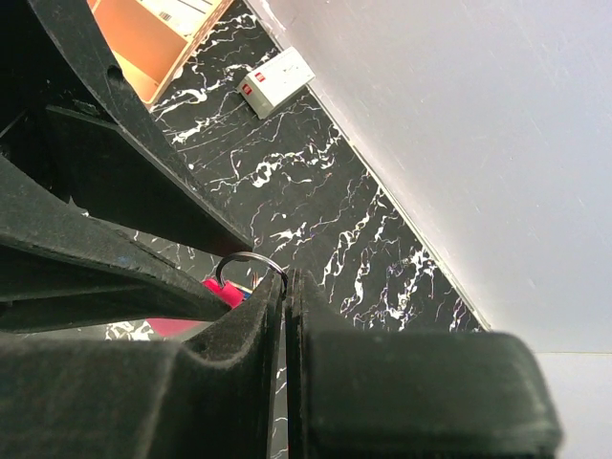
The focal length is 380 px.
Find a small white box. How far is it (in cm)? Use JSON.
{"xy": [285, 74], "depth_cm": 52.8}
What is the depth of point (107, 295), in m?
0.134
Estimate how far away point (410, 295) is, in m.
0.623
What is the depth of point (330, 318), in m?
0.092
